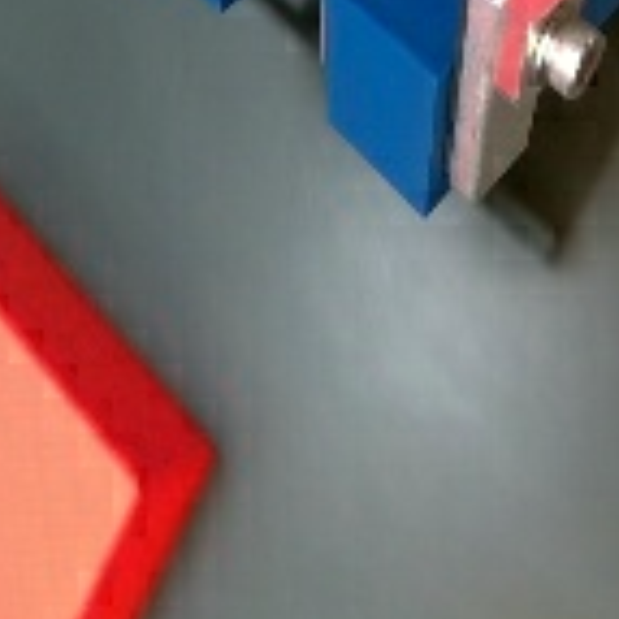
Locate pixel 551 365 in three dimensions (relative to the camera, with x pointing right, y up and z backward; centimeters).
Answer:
(8.4, -1.5, -23.1)

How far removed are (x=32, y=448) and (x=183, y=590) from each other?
0.078 m

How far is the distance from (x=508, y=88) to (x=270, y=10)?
6.80 inches

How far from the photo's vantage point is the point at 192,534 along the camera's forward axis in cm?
28.4

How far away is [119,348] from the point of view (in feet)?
0.941

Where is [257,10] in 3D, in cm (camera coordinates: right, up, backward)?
(-2.1, 9.1, -27.1)

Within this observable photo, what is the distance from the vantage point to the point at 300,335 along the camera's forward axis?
0.265m

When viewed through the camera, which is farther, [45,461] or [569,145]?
[45,461]

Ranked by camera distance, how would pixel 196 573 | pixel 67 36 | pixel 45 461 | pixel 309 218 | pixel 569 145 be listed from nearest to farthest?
pixel 569 145
pixel 45 461
pixel 309 218
pixel 196 573
pixel 67 36

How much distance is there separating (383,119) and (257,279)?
138 mm

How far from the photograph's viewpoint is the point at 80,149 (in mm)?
303

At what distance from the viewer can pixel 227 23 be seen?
0.275 meters

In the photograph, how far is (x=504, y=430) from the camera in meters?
0.237

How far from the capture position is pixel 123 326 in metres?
0.295

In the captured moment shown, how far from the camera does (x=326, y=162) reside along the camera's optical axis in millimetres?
260

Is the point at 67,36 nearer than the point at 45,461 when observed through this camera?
No

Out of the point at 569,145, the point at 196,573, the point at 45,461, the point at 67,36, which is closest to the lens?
the point at 569,145

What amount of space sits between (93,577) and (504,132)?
0.179 metres

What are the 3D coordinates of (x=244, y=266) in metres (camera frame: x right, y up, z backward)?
(-0.025, 0.013, -0.274)

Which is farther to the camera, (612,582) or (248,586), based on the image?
(248,586)

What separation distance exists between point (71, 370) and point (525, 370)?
16.2 cm

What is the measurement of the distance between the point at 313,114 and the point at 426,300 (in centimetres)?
7.0

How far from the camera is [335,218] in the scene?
10.21 inches
